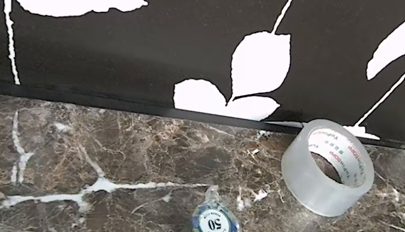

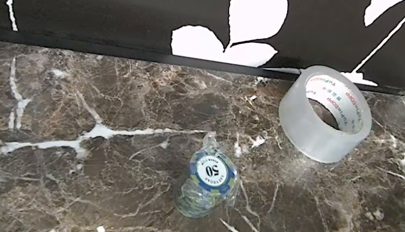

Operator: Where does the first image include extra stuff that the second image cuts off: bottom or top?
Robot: Top
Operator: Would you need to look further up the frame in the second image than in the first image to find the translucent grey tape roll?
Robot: Yes
